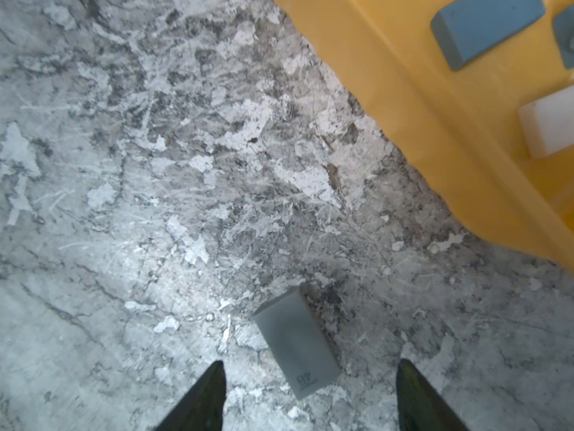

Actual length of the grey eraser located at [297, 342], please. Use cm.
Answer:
4.6 cm.
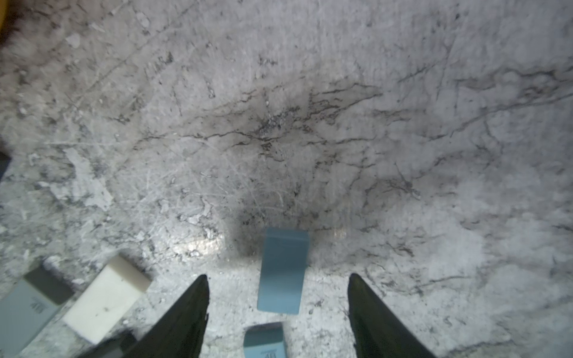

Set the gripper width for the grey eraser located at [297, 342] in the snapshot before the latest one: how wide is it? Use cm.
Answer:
2.6 cm.
